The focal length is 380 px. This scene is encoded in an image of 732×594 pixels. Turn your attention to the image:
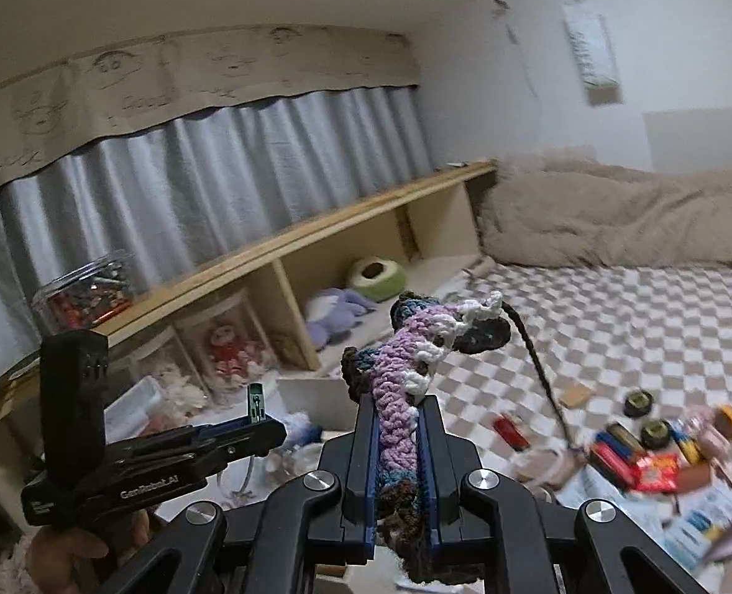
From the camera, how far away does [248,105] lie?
3.229ft

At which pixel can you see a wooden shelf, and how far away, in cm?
(283,248), 72.7 cm

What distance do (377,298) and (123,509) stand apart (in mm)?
913

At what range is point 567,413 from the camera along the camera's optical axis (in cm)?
51.1

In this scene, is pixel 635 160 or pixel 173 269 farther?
pixel 635 160

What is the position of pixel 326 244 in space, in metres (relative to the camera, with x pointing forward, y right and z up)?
(1.115, -0.116, 0.152)

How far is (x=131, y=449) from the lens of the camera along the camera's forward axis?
8.20 inches

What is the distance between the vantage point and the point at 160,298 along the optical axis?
56.8 cm

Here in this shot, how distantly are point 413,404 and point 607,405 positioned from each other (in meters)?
0.536

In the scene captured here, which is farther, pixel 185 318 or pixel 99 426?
pixel 185 318

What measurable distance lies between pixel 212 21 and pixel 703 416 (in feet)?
4.479

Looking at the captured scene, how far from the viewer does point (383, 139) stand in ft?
4.383

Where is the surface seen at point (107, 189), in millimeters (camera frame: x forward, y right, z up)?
(725, -610, 253)

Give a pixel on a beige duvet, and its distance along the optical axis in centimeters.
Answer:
(675,217), 76.7 centimeters

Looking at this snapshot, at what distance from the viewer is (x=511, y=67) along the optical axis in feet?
3.760

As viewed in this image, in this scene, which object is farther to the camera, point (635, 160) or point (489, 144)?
point (489, 144)

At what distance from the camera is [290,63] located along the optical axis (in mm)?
1031

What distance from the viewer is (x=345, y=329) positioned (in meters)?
0.879

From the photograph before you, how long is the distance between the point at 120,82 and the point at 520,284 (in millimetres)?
1177
